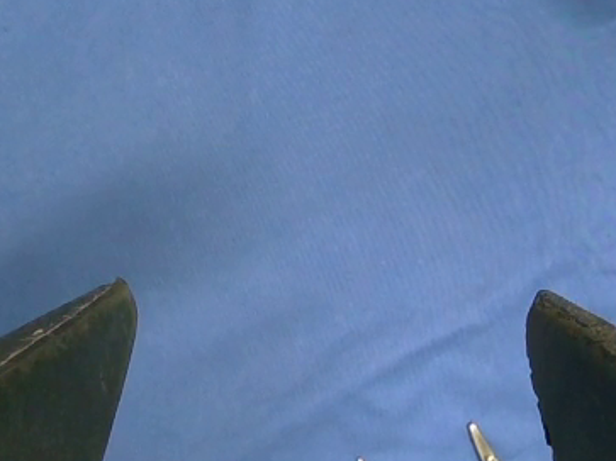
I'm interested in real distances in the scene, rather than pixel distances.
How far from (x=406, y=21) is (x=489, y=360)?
0.156m

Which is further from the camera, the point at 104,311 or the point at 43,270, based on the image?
the point at 43,270

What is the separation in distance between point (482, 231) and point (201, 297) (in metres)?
0.127

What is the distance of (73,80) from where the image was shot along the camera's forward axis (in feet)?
0.848

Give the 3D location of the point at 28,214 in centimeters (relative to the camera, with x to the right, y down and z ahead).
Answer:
(-10.7, -0.6, 25.9)

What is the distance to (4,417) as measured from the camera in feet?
0.311

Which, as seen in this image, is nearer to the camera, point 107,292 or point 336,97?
point 107,292

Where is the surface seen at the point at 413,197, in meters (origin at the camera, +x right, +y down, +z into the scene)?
(0.046, -0.014, 0.289)

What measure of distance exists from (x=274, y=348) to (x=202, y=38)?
130 millimetres

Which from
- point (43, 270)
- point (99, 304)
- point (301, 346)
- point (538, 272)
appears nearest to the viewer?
point (99, 304)

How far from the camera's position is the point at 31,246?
26.0 cm

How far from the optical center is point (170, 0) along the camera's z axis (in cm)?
26.3

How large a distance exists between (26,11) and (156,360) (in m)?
0.144

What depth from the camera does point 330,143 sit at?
0.280 meters

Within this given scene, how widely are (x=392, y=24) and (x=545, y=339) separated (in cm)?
18.5

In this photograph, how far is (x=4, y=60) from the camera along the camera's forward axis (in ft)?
0.830

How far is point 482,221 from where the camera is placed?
296 millimetres

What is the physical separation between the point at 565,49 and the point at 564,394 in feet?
0.728

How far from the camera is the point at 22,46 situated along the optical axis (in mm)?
254

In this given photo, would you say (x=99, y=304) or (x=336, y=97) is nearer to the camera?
(x=99, y=304)

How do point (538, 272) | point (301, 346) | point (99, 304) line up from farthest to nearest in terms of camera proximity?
point (538, 272) → point (301, 346) → point (99, 304)

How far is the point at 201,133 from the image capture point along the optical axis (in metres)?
0.270

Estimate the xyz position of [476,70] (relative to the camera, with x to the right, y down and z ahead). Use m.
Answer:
(0.075, -0.071, 0.291)
